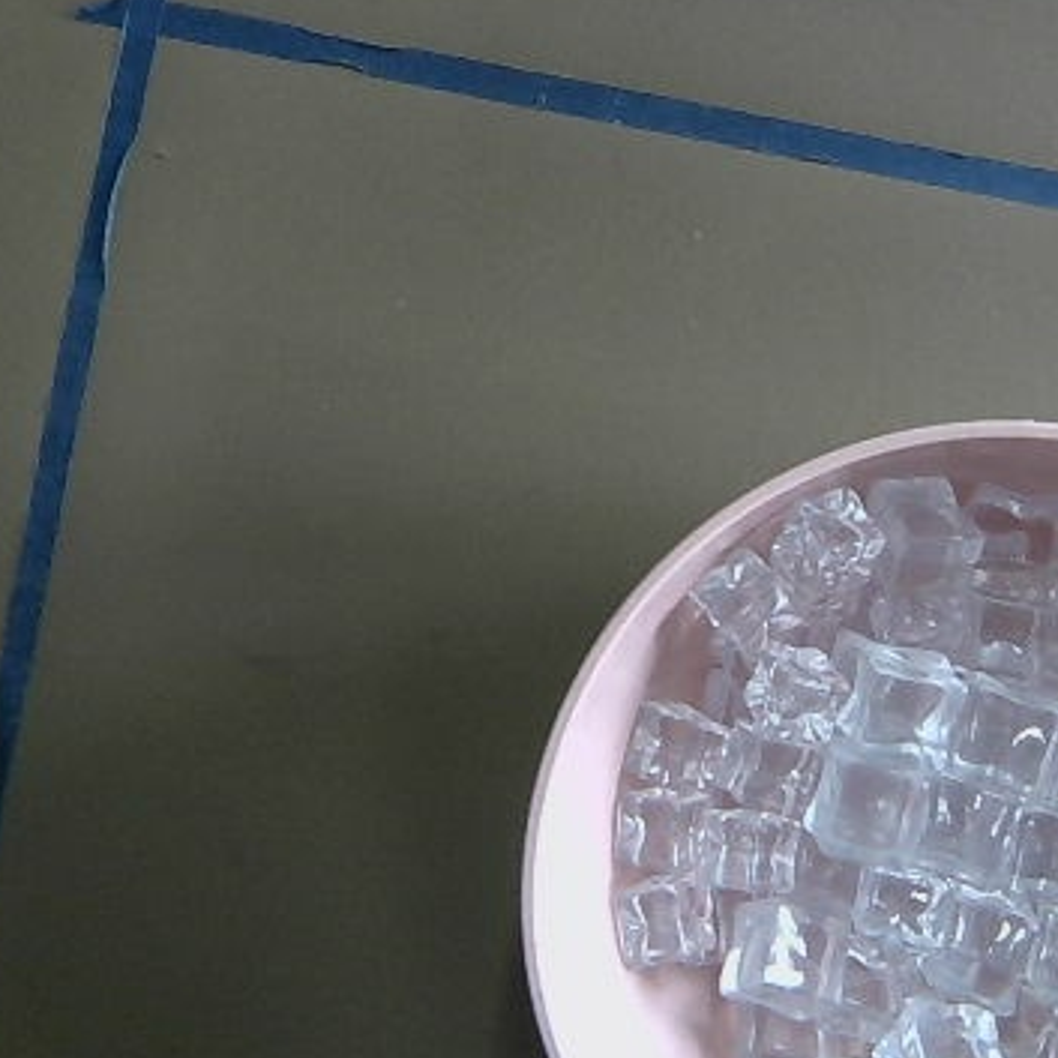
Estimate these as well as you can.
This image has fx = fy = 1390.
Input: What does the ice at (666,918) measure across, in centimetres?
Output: Best guess: 2.3 centimetres.
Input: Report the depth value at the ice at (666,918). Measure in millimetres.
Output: The depth is 338 millimetres.
